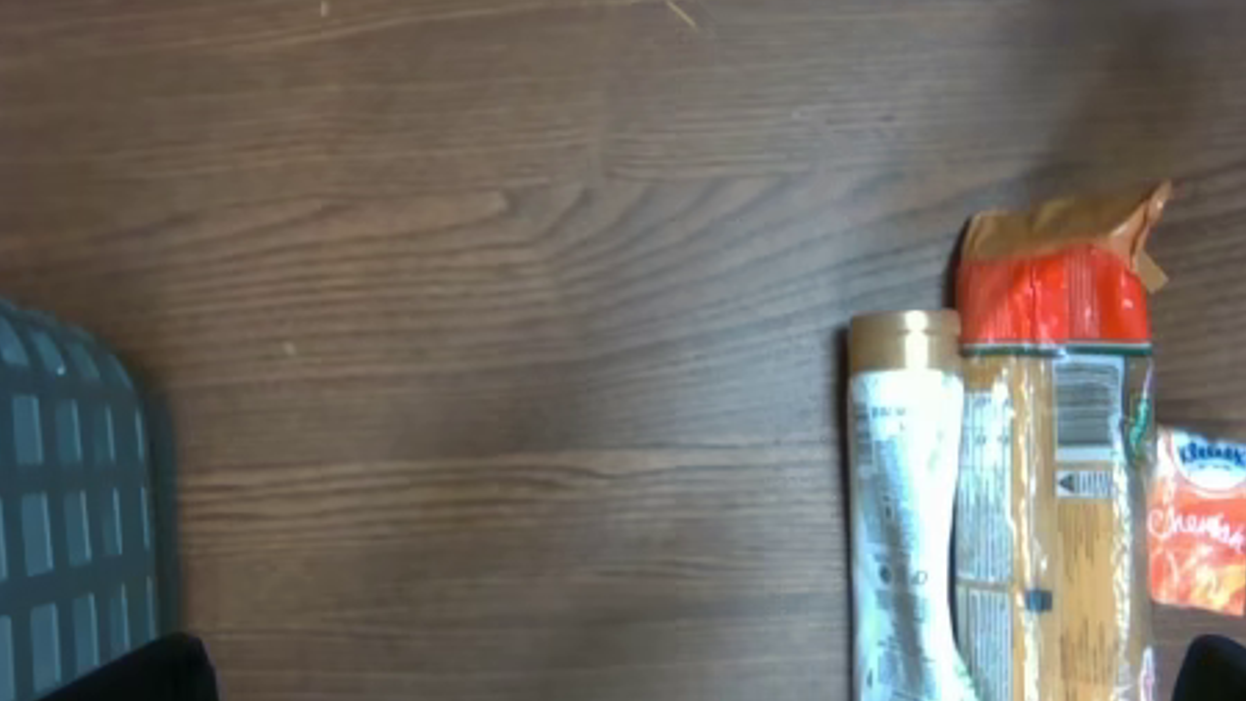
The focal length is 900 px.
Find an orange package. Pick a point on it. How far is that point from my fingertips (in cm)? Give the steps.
Where the fingertips would meet: pixel (671, 688), depth ≈ 9.5 cm
Orange package: pixel (1208, 472), depth ≈ 37.9 cm
Ahead = object depth - fingertip depth = 37.9 - 9.5 = 28.4 cm
Right of the fingertips ≈ 22.5 cm
Down from the fingertips ≈ 1.0 cm
Distance = √(ahead² + right² + down²) = √(28.4² + 22.5² + 1.0²) = 36.2 cm
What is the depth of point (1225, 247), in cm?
41.9
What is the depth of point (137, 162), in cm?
42.9
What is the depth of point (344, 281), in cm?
42.2
